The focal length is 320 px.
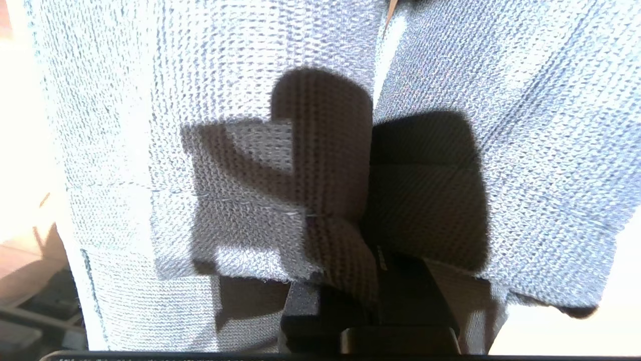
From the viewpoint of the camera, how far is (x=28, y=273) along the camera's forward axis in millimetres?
535

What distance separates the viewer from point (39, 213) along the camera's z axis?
517 millimetres

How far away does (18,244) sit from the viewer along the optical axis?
52.7 centimetres

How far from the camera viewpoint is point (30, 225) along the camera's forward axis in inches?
20.50

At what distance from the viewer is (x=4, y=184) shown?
51.1 cm

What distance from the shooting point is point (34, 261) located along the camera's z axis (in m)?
0.531

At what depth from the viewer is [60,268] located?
0.531 meters

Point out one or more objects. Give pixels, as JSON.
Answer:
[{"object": "grey-blue knit slippers", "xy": [211, 75]}]
